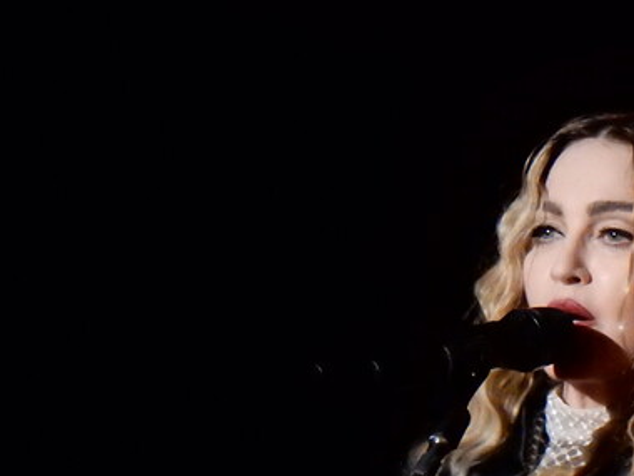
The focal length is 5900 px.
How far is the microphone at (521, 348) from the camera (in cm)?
499.7
